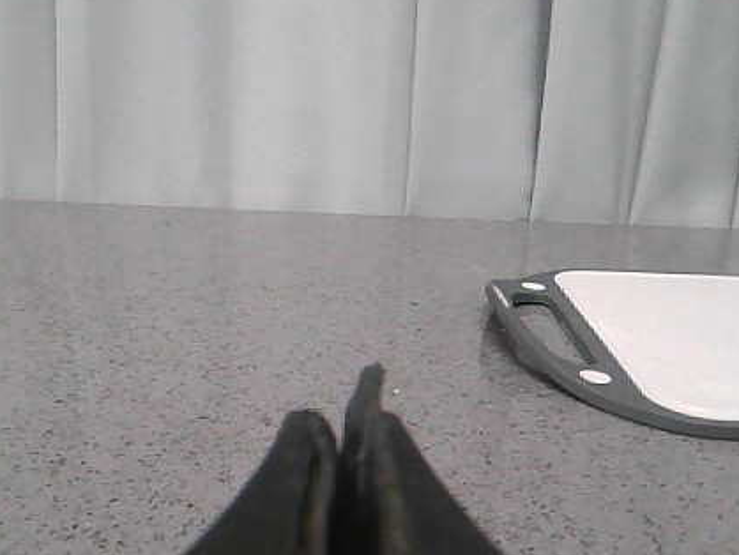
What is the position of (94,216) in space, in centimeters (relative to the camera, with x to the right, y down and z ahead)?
(-23.3, -5.2, 73.3)

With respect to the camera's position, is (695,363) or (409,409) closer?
(409,409)

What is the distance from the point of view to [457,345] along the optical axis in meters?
0.48

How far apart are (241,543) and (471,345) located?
407 mm

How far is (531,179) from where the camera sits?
2.578ft

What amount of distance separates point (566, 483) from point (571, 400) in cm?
8.1

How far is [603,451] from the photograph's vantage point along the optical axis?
374 mm

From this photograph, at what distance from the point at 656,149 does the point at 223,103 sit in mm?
386

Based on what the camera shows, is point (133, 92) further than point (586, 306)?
Yes

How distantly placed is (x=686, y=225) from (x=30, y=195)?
0.59 meters

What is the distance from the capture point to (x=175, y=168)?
76.9 centimetres

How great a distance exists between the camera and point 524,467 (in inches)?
14.05

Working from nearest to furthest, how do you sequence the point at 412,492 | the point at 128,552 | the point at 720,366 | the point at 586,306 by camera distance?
1. the point at 412,492
2. the point at 128,552
3. the point at 720,366
4. the point at 586,306

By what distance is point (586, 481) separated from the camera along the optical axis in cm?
34.9

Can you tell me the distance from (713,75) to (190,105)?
1.502 ft

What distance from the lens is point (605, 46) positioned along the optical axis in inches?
29.42

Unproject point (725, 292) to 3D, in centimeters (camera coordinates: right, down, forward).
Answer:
(23.7, 1.0, 58.5)

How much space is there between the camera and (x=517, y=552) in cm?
30.0

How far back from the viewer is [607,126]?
0.77 metres

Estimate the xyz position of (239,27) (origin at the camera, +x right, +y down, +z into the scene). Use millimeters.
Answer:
(-110, -211, 732)

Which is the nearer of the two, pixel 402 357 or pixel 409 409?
pixel 409 409

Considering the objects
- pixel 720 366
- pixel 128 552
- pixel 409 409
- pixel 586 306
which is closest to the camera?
pixel 128 552

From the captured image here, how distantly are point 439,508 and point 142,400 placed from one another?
32.5 centimetres
